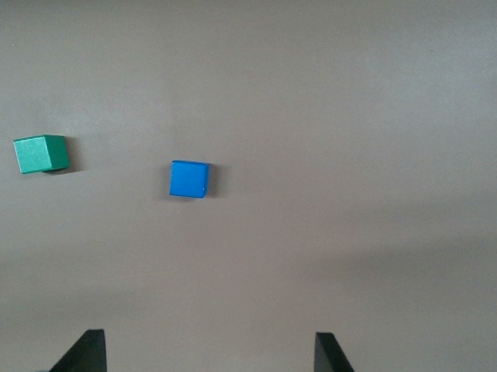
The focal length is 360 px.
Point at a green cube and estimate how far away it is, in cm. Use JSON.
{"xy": [41, 154], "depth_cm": 50.4}
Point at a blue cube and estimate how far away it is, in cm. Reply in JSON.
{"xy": [188, 180], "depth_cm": 51.1}
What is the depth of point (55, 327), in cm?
60.2
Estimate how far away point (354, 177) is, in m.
0.54
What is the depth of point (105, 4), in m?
0.51
